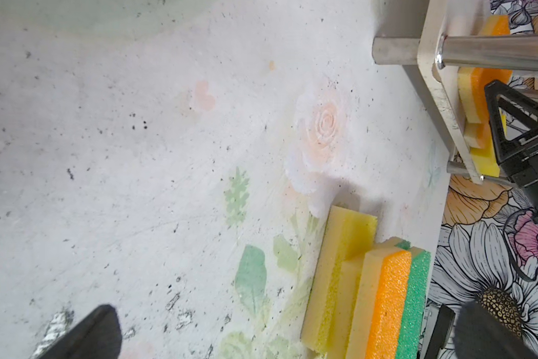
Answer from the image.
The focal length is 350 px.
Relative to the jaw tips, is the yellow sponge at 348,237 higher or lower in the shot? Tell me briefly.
In the shot, the yellow sponge at 348,237 appears higher than the jaw tips.

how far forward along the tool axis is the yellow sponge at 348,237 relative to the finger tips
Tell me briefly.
About 6.7 inches.

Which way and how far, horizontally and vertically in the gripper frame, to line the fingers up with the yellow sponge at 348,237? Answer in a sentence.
It's 2.0 inches to the right and 5.0 inches down.

